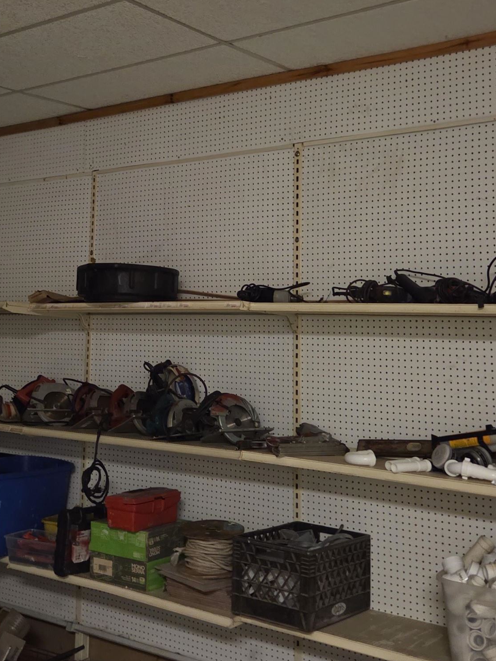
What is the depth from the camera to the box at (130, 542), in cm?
393.1
